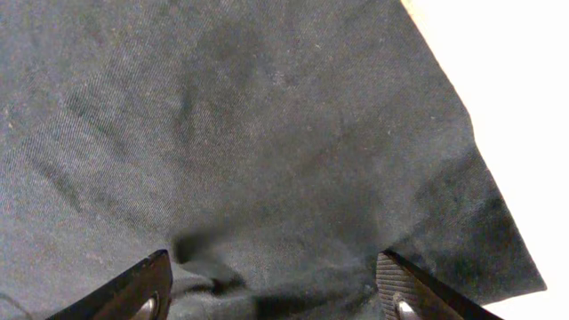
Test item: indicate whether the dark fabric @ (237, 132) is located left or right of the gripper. Left, judging by the image.
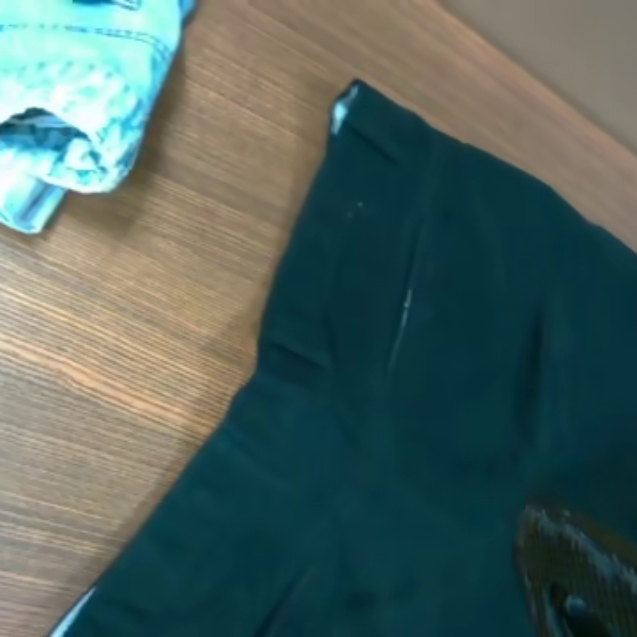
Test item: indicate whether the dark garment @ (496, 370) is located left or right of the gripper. Right, judging by the image.
